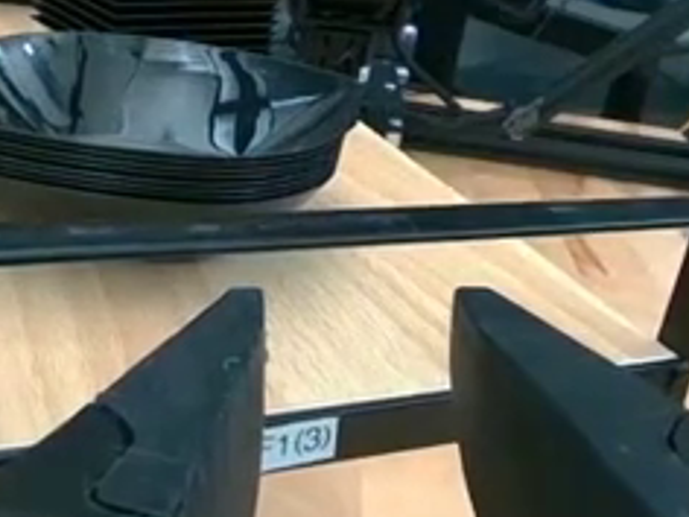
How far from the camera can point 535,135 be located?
83.7 cm

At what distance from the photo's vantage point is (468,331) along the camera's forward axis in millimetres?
96

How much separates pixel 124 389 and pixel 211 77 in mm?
168

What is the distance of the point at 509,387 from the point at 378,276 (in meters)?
0.128

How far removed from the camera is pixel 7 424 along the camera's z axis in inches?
5.86

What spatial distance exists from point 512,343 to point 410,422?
0.312ft

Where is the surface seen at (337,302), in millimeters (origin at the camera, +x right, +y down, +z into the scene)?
(-2, 9, 199)

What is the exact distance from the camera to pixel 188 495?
0.204 ft

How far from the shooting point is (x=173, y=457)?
0.066 metres

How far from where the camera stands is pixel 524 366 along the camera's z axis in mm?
83

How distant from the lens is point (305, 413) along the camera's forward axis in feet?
0.554

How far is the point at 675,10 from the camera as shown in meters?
0.784

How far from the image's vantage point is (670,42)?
2.586ft

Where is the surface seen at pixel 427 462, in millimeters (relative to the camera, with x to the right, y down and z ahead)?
(31, 78, 378)

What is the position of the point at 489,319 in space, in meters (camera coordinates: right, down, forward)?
(0.014, 0.006, 0.094)
